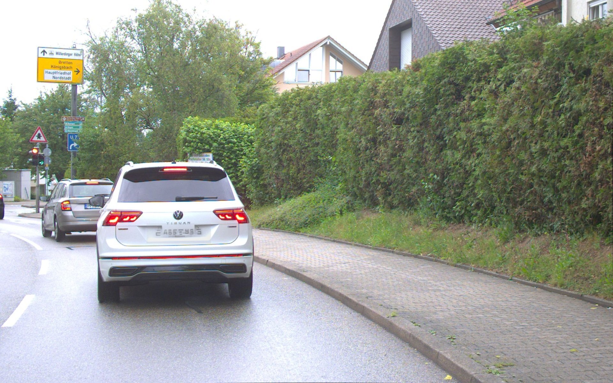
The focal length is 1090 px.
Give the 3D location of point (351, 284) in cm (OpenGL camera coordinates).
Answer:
(59, -120, -1361)

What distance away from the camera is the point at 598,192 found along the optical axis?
12563 millimetres

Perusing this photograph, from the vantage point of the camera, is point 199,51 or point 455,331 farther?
point 199,51

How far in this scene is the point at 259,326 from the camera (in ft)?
35.7

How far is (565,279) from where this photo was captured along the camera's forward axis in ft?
40.4

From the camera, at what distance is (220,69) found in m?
43.4

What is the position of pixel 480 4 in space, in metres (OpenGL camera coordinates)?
(7.92, 8.21, -49.36)

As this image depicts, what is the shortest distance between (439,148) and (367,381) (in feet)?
35.2

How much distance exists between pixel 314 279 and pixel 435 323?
4.75 meters

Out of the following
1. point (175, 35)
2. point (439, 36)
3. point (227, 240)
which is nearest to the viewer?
point (227, 240)

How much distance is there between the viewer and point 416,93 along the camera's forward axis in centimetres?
1917

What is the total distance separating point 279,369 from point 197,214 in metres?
3.75

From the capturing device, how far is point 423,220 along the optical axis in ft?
63.6

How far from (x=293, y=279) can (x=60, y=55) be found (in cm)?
3280

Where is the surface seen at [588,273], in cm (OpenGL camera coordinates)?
(317, -95, -1220)

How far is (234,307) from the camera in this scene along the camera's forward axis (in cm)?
1251

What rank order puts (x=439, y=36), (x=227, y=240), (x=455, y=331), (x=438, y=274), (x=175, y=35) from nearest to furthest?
(x=455, y=331) < (x=227, y=240) < (x=438, y=274) < (x=175, y=35) < (x=439, y=36)

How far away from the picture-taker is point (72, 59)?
46.2 meters

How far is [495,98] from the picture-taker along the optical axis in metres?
15.9

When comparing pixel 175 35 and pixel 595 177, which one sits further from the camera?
pixel 175 35

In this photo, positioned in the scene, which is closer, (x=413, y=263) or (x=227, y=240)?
(x=227, y=240)

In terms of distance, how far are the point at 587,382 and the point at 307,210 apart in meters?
18.0

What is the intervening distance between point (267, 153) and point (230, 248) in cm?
2066
